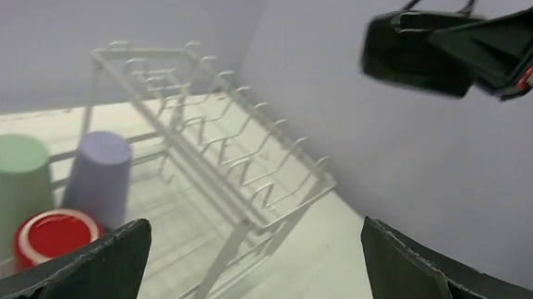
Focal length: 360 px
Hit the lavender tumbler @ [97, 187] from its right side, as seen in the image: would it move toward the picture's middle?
no
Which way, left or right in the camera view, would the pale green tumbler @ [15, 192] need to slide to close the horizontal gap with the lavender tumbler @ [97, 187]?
right
